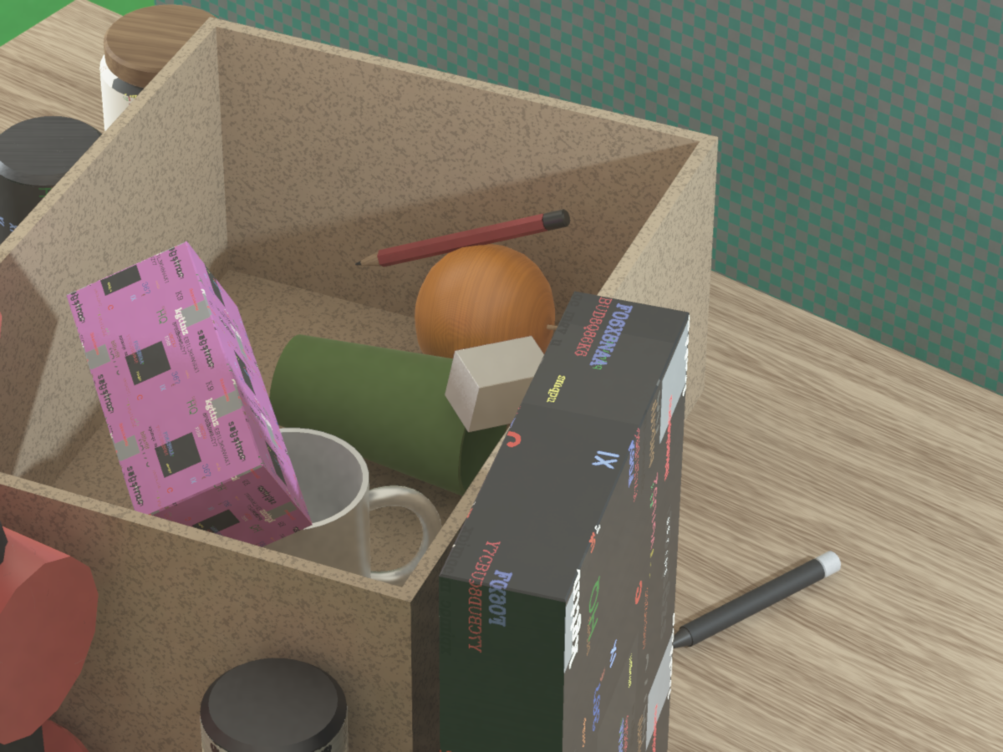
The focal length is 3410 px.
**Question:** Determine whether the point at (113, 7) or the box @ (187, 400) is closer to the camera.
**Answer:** box @ (187, 400)

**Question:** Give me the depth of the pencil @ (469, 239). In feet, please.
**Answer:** 6.0

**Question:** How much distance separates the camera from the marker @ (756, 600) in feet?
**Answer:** 5.8

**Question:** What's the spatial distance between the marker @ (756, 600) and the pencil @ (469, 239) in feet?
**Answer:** 0.8

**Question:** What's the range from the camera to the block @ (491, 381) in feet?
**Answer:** 5.7

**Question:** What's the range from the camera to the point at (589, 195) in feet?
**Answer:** 6.1

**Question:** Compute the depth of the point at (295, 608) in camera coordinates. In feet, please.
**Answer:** 5.1

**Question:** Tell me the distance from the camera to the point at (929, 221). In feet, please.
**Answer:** 6.5

